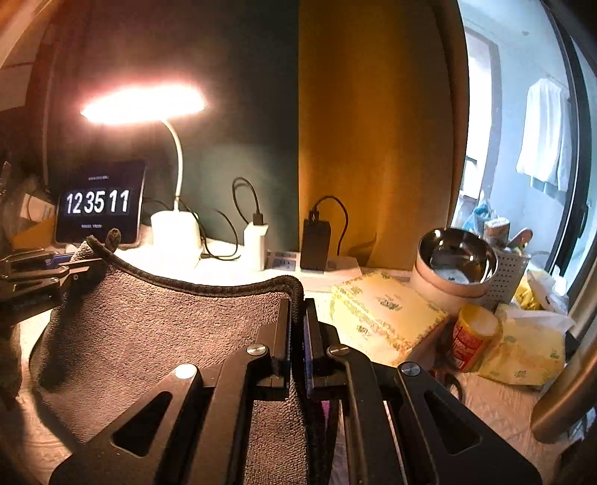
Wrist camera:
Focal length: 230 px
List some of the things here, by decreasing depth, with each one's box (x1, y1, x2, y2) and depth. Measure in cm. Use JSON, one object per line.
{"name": "white power adapter", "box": [151, 211, 203, 269], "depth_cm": 35.3}
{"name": "white power strip", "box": [266, 251, 362, 291], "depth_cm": 34.8}
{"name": "white desk lamp", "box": [81, 84, 204, 266], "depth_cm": 34.7}
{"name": "black power adapter", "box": [300, 211, 331, 271], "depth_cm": 31.7}
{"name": "white power adapter", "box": [241, 222, 268, 271], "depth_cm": 31.6}
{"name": "metal bowl", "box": [416, 228, 497, 297], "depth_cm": 25.9}
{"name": "yellow tissue pack", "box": [330, 272, 449, 369], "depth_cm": 21.8}

